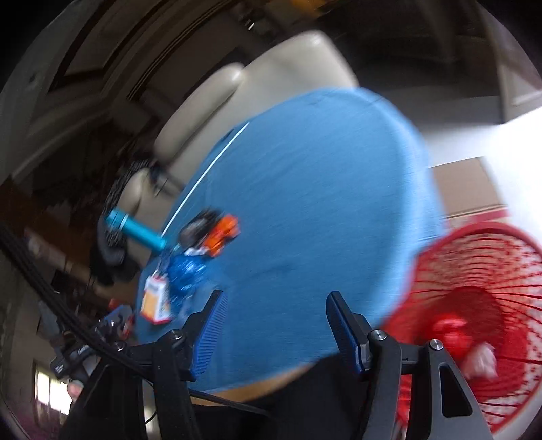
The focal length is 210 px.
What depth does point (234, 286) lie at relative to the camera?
0.954ft

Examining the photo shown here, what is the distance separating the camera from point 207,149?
80.3 centimetres

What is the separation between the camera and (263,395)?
17.3 cm

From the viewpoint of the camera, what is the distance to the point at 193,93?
650 millimetres

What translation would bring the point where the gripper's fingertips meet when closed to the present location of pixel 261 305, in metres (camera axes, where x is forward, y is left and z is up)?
(0.112, 0.017, -0.044)

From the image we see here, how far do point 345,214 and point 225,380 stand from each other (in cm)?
25.1

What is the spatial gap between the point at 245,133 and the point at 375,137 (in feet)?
1.729

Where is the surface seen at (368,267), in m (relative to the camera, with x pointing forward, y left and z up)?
(0.180, -0.087, -0.027)

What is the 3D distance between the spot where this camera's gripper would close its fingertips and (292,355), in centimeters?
9.7

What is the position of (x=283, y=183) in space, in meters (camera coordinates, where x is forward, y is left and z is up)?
(0.340, -0.014, 0.092)

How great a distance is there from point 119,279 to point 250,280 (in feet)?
4.488

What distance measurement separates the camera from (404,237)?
0.168 metres

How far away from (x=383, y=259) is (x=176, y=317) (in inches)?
14.18

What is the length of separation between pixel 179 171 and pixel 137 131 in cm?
457.3

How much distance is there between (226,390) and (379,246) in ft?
0.793

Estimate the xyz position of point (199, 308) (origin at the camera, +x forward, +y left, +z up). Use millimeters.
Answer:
(322, 128, -119)

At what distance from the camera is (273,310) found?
226 millimetres

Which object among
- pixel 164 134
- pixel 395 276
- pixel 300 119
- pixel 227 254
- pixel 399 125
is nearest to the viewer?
pixel 395 276

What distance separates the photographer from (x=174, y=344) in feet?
0.227

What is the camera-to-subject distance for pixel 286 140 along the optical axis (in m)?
0.420

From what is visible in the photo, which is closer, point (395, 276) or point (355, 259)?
point (395, 276)

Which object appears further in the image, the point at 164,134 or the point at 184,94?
the point at 184,94

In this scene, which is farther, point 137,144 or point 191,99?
point 137,144

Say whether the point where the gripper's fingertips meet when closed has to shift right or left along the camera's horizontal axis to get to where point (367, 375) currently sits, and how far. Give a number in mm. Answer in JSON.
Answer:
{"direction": "right", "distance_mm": 34}

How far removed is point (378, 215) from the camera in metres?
0.197

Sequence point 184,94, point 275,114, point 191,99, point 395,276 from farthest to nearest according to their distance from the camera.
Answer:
point 184,94 → point 191,99 → point 275,114 → point 395,276

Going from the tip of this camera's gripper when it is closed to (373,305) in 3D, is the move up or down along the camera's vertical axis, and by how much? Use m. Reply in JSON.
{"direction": "down", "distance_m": 0.021}
